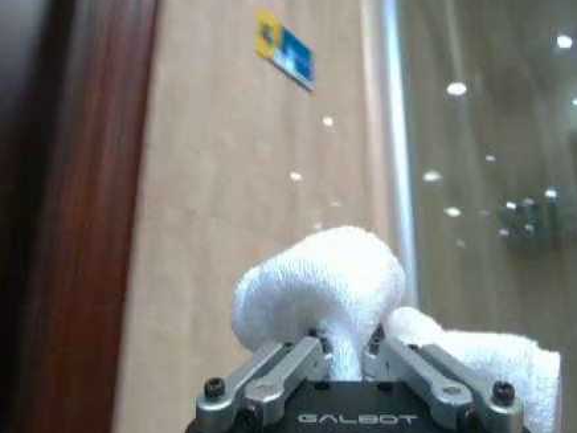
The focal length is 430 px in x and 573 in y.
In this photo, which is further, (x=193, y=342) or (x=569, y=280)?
(x=569, y=280)

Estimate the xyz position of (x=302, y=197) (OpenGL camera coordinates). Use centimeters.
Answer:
(2.1, 2.0, -61.4)

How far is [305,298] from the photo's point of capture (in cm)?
18.0

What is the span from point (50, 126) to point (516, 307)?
0.66 m

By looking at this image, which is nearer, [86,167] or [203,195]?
[86,167]

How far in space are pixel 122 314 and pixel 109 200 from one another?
3.30 inches

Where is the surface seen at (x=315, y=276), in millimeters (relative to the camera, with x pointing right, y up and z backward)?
(11, -18, -176)

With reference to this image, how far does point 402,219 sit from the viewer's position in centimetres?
78.4

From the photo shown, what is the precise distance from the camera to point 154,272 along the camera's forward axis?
449 mm

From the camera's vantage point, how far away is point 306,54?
0.70m

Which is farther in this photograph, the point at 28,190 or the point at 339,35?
the point at 339,35

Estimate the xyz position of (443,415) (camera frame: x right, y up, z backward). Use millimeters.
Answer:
(43, -41, -119)

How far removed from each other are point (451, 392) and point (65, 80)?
1.409ft

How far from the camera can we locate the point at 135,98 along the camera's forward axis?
468 millimetres

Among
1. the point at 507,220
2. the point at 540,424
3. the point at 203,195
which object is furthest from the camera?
the point at 507,220

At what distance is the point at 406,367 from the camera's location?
14.4cm

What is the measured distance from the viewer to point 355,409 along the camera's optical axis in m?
0.13

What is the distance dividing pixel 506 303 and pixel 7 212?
674 millimetres

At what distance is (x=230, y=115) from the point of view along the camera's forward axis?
0.55m

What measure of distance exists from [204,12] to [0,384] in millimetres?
376

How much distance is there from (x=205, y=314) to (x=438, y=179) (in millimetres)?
508

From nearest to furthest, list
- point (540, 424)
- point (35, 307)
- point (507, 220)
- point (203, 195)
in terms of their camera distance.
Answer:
point (540, 424)
point (35, 307)
point (203, 195)
point (507, 220)

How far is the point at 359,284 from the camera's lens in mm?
170
